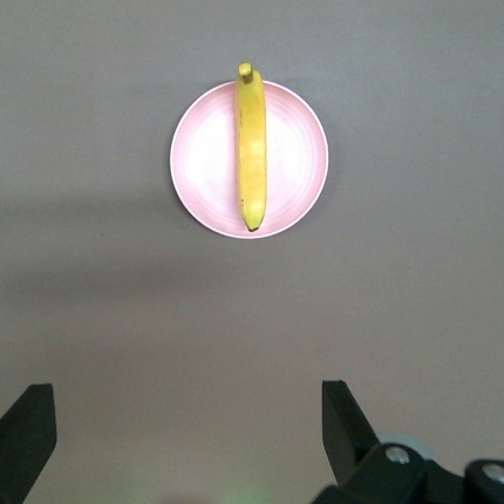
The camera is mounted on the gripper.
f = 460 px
> distance camera the long yellow banana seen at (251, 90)
Report lengths in mm.
501 mm
> distance camera the pink plate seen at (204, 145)
Report lengths in mm.
570 mm
> What lateral and vertical jog brings the TCP onto the line toward the long yellow banana (mm)?
50 mm to the right and 167 mm up
> For pointing straight at the pink plate, is the needed shift up or down in the camera frame?
up
